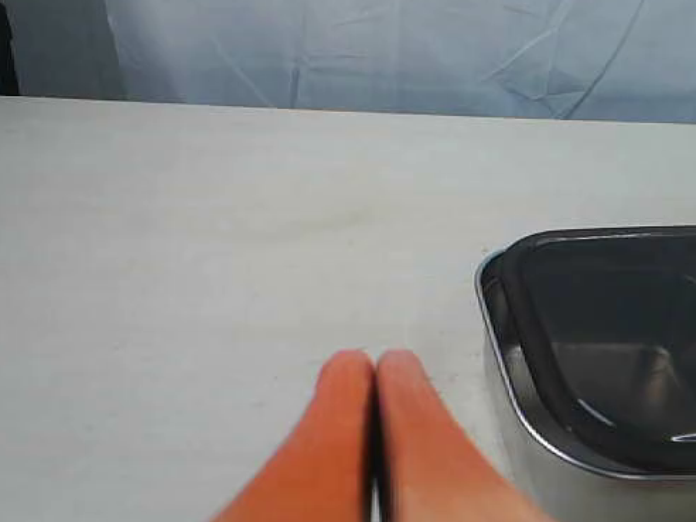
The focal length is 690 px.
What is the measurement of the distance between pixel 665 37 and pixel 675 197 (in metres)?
0.210

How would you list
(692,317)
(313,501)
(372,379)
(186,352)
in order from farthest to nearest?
1. (186,352)
2. (692,317)
3. (372,379)
4. (313,501)

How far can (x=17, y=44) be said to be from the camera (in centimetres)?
74.5

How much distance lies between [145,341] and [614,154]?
422 millimetres

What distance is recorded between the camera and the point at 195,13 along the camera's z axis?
699mm

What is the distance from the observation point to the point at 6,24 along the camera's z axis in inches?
27.40

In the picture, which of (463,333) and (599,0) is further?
(599,0)

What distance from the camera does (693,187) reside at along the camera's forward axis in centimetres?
55.3

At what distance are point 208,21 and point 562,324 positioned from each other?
1.761 feet

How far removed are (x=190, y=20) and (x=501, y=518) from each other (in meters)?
0.712

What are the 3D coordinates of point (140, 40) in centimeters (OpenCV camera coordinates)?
(-21.6, -23.1, 72.4)

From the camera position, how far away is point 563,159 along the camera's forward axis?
592mm

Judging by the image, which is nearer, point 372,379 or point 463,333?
point 372,379

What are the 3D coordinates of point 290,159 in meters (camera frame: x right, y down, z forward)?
(-0.049, -0.086, 0.587)

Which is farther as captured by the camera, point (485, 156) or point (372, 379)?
point (485, 156)

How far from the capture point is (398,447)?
8.7 cm

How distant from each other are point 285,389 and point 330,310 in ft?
0.224

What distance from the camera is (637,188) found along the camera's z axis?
0.550m

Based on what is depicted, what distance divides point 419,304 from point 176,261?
0.163 metres

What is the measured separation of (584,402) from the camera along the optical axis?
265mm

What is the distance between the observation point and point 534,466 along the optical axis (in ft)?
0.897

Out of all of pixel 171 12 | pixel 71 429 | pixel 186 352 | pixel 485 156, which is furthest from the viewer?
pixel 171 12

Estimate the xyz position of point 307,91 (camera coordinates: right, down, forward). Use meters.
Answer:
(-0.043, -0.181, 0.734)
